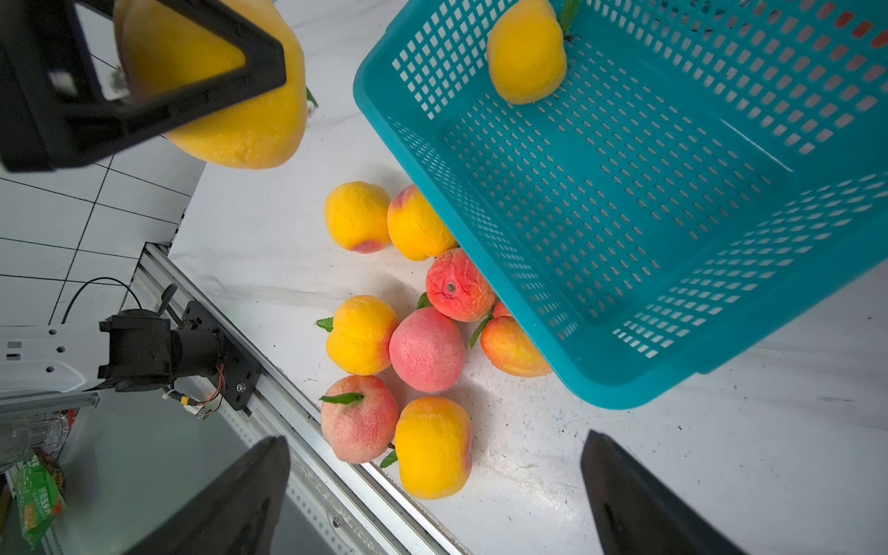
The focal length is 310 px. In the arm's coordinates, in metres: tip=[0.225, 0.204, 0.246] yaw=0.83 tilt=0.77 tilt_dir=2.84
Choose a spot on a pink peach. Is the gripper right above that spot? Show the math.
Pink peach: at (427, 349)
Where the gripper would land: (524, 384)
Gap right in the image ≈ -0.077 m
Gap up in the image ≈ 0.029 m
Image right, in the arm's axes = (cos(yaw), sin(yaw)) = (cos(0.83), sin(0.83)) = (0.675, 0.738)
Image up, in the arm's axes = (-sin(yaw), cos(yaw)) = (-0.738, 0.675)
Move = gap right · image right + gap up · image up = -0.077 · (0.675, 0.738) + 0.029 · (-0.738, 0.675) = (-0.073, -0.037) m
Goal = tip + move = (0.225, 0.204) + (-0.073, -0.037) = (0.152, 0.167) m
Distance to move = √((-0.073)² + (-0.037)²) = 0.082 m
Lined up (within 0.02 m)? 0.082 ≥ 0.02, so no
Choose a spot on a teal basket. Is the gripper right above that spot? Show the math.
Teal basket: at (661, 206)
Where the gripper would land: (524, 384)
Gap right in the image ≈ 0.128 m
Gap up in the image ≈ 0.149 m
Image right, in the arm's axes = (cos(yaw), sin(yaw)) = (cos(0.83), sin(0.83)) = (0.675, 0.738)
Image up, in the arm's axes = (-sin(yaw), cos(yaw)) = (-0.738, 0.675)
Move = gap right · image right + gap up · image up = 0.128 · (0.675, 0.738) + 0.149 · (-0.738, 0.675) = (-0.024, 0.195) m
Goal = tip + move = (0.225, 0.204) + (-0.024, 0.195) = (0.201, 0.399) m
Distance to move = √((-0.024)² + 0.195²) = 0.196 m
Lined up (within 0.02 m)? 0.196 ≥ 0.02, so no
